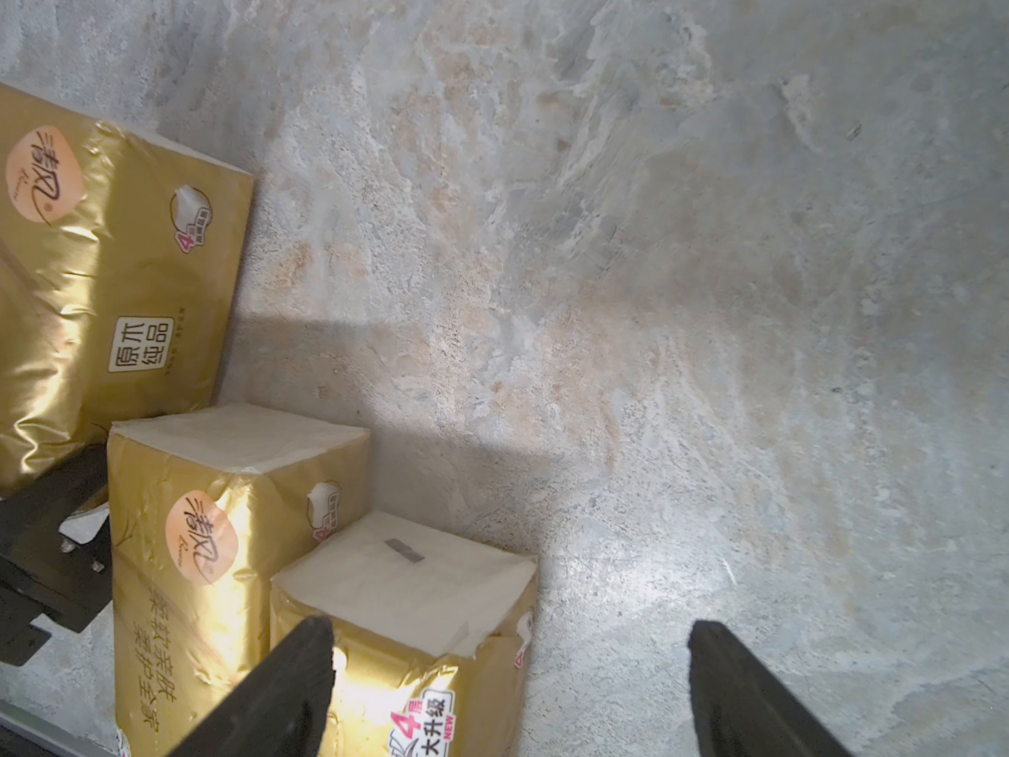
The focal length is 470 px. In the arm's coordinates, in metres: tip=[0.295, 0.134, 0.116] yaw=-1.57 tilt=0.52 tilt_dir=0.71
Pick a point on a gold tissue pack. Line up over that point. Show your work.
Gold tissue pack: pixel (100, 219)
Going straight down, the gripper lands at: (599, 486)
Gap right in the image ≈ -0.181 m
Gap up in the image ≈ 0.099 m
Image right, in the arm's axes = (cos(yaw), sin(yaw)) = (cos(-1.57), sin(-1.57)) = (0.001, -1.000)
Image up, in the arm's axes = (-sin(yaw), cos(yaw)) = (1.000, 0.001)
Move = gap right × image right + gap up × image up = -0.181 × (0.001, -1.000) + 0.099 × (1.000, 0.001) = (0.099, 0.181) m
New position = tip + move = (0.295, 0.134) + (0.099, 0.181) = (0.394, 0.315) m
Distance to move = √(0.099² + 0.181²) = 0.206 m
Already lined up (within 0.02 m)? 0.206 ≥ 0.02, so no
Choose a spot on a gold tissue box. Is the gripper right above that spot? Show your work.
Gold tissue box: pixel (424, 598)
Going straight down, the gripper lands at: (599, 486)
Gap right in the image ≈ -0.054 m
Gap up in the image ≈ -0.030 m
Image right, in the arm's axes = (cos(yaw), sin(yaw)) = (cos(-1.57), sin(-1.57)) = (0.001, -1.000)
Image up, in the arm's axes = (-sin(yaw), cos(yaw)) = (1.000, 0.001)
Move = gap right × image right + gap up × image up = -0.054 × (0.001, -1.000) + (-0.030) × (1.000, 0.001) = (-0.030, 0.054) m
New position = tip + move = (0.295, 0.134) + (-0.030, 0.054) = (0.265, 0.188) m
Distance to move = √((-0.030)² + 0.054²) = 0.062 m
Lined up (within 0.02 m)? 0.062 ≥ 0.02, so no
